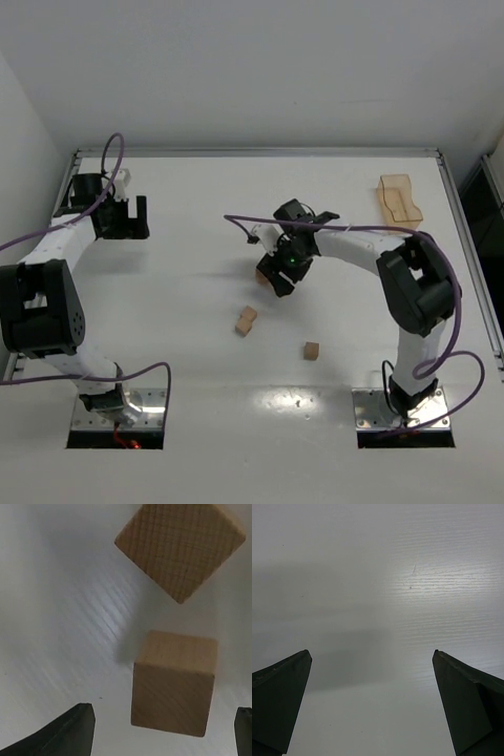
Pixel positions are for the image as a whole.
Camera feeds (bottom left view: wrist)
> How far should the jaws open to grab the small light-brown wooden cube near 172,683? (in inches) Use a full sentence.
The width of the small light-brown wooden cube near 172,683 is 1.2 inches.
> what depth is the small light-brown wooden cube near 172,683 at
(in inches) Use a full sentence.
The camera is separated from the small light-brown wooden cube near 172,683 by 5.4 inches.
